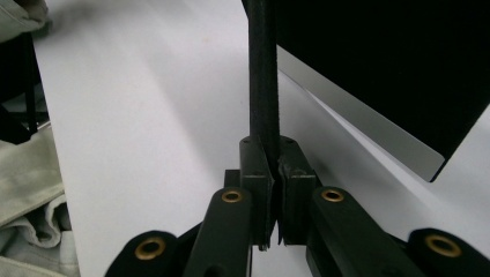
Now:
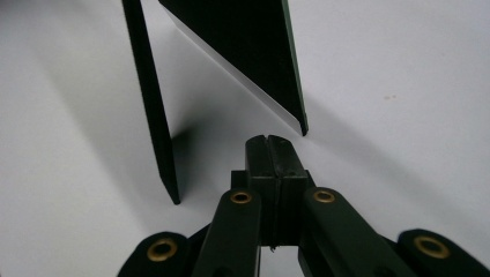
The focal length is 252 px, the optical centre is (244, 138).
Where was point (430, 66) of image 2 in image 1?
out of view
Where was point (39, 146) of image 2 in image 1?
[123, 169]
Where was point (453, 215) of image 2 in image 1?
out of view
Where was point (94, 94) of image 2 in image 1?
[175, 120]
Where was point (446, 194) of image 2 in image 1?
out of view
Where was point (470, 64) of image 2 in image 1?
out of view
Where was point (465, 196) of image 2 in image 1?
out of view
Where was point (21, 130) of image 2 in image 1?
[108, 152]
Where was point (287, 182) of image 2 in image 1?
on the gripper
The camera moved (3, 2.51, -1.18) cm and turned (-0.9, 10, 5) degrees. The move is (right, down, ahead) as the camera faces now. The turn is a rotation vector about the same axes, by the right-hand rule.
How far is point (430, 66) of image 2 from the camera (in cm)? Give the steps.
Match in image 1: out of view, so can't triangulate
Estimated depth ≈ 18.2 cm
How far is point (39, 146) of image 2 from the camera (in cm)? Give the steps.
Match in image 1: (123, 169)
Lens distortion: small
Corrected for the turn = (123, 169) rotated by (0.9, -10, -5) degrees = (67, 182)
Disparity in y = 182 - 146 = 36 px
Pixels from centre = 182 - 138 = 44 px
Depth = (focal length * move down - pixels from centre * move ahead) / disparity = (252 * 2.51 - 44 * (-1.18)) / 36 = (632.52 - (-51.92)) / 36 = 684.44 / 36 = 19.0 cm
